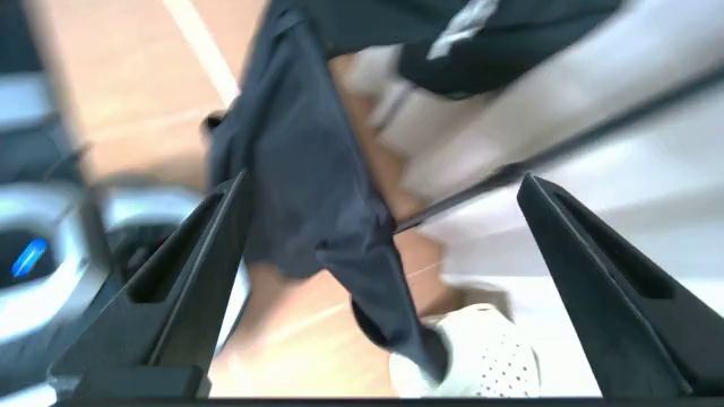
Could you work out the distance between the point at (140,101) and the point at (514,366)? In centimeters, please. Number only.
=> 145.1
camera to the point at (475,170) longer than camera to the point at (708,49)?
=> yes
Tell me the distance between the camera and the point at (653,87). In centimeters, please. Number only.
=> 54.2
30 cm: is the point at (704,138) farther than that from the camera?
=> yes
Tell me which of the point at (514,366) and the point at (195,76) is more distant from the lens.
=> point at (195,76)
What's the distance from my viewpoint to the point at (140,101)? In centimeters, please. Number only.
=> 119.6
